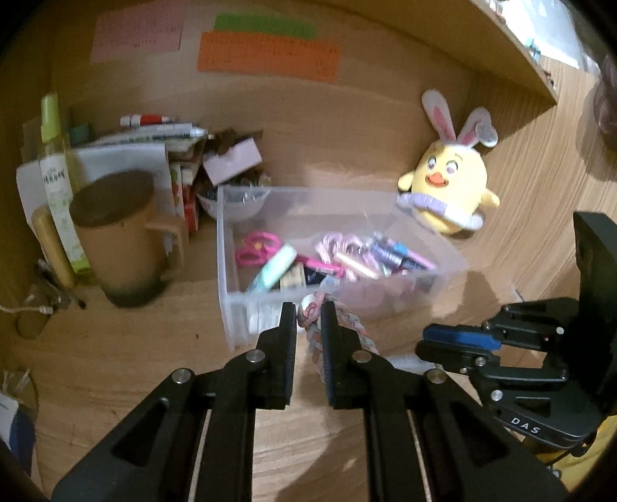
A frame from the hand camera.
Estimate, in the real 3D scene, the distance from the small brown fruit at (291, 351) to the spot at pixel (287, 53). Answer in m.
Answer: can't see any small brown fruit
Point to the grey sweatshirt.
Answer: can't see any grey sweatshirt
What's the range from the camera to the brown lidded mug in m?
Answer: ~0.151 meters
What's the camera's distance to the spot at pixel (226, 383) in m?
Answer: ~0.064 meters
